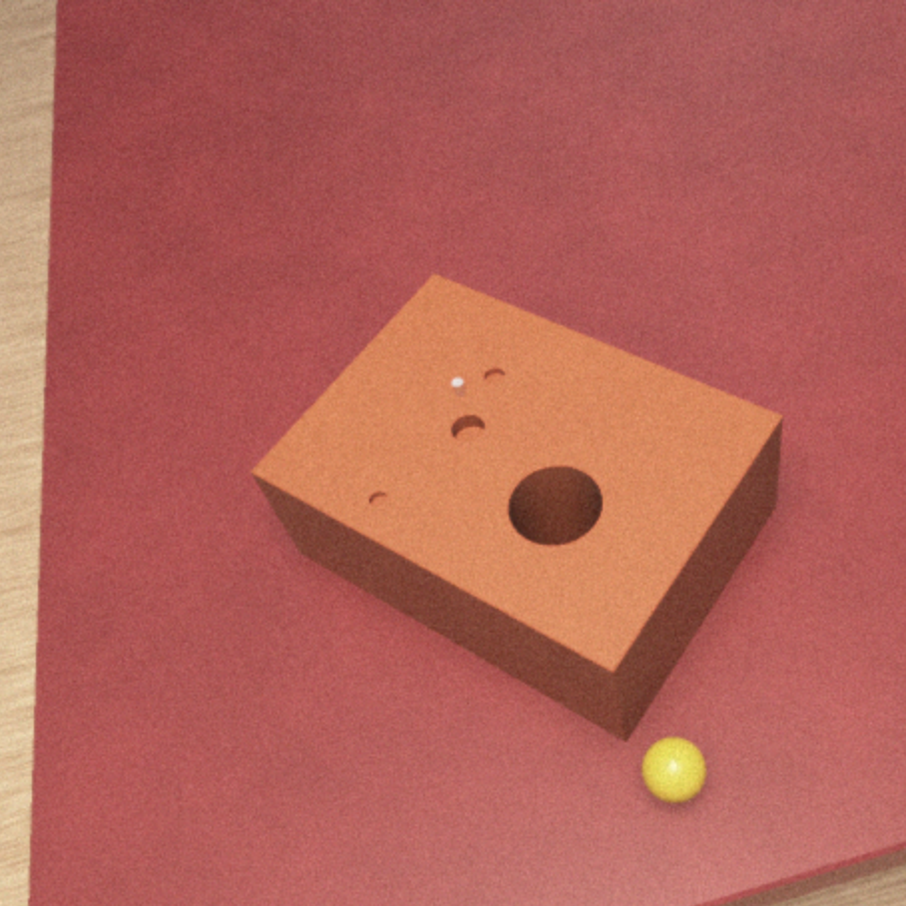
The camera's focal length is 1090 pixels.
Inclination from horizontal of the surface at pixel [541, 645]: 90 degrees
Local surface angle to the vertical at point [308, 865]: 90 degrees
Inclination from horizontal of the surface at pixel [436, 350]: 0 degrees
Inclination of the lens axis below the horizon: 52 degrees
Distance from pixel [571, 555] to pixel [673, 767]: 4 inches
